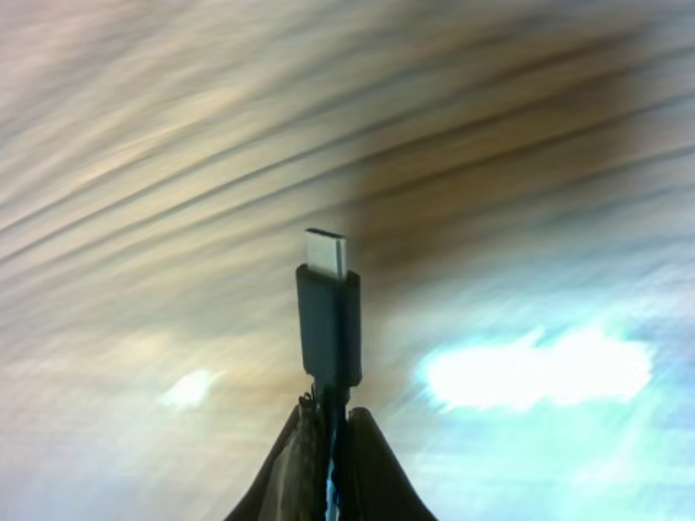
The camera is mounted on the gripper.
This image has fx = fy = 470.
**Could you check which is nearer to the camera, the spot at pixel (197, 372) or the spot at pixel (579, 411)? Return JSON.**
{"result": "spot at pixel (579, 411)"}

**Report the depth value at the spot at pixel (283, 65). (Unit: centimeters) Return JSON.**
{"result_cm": 10.6}

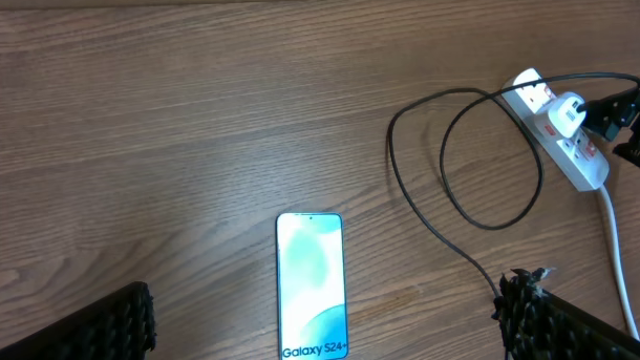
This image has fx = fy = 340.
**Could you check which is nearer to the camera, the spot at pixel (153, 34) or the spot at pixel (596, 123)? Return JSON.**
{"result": "spot at pixel (153, 34)"}

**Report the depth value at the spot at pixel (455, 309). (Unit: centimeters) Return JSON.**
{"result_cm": 42.8}

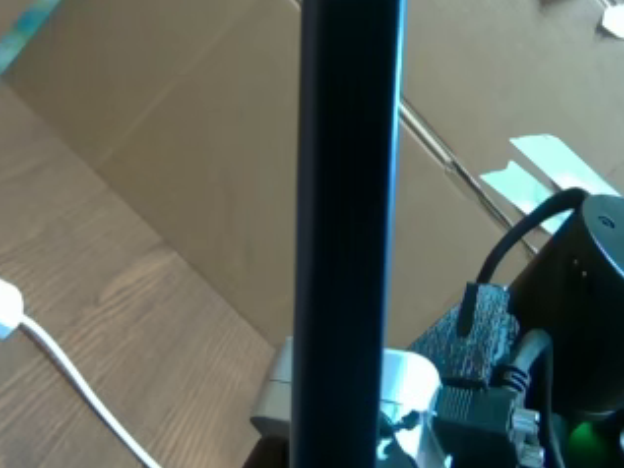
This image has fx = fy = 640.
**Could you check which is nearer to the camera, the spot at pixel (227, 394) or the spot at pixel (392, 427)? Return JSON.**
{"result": "spot at pixel (392, 427)"}

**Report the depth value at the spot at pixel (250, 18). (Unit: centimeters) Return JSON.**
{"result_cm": 95.1}

